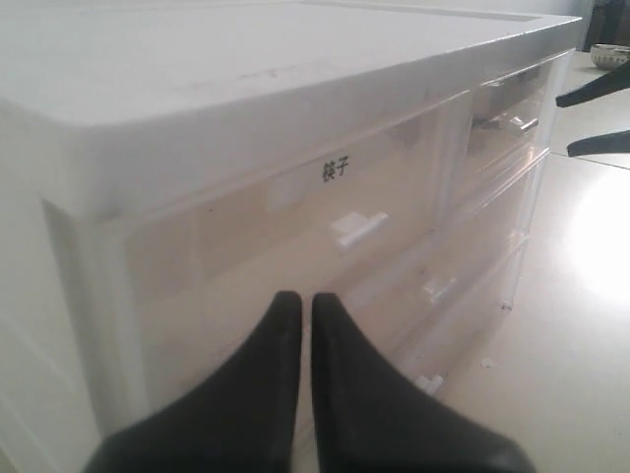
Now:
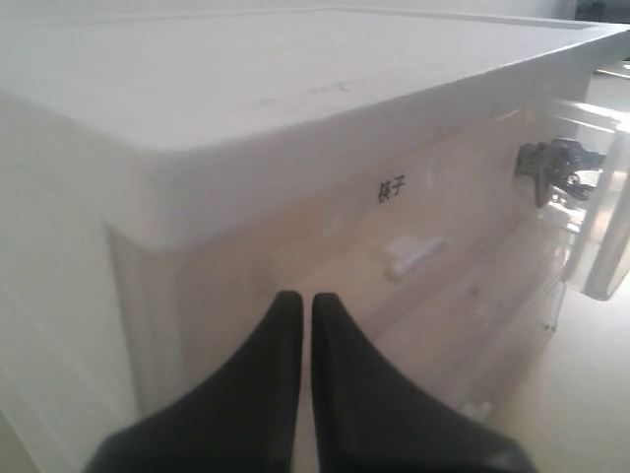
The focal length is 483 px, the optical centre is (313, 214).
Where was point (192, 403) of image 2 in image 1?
on the gripper
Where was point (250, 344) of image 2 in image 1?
on the gripper
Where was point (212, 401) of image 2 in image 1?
on the gripper
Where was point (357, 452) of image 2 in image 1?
on the gripper
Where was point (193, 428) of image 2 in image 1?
on the gripper
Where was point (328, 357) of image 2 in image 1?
on the gripper
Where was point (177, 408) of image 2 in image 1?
on the gripper
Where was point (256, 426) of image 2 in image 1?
on the gripper
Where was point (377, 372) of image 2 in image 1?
on the gripper
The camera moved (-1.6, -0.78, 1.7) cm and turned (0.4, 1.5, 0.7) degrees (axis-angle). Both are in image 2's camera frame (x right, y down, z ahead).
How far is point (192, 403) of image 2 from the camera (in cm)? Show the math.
Same point in image 1: it moves with the camera, so can't triangulate
Estimated depth ≈ 6.7 cm
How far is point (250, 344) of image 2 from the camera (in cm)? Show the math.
Same point in image 1: it moves with the camera, so can't triangulate
Estimated depth ≈ 8.8 cm
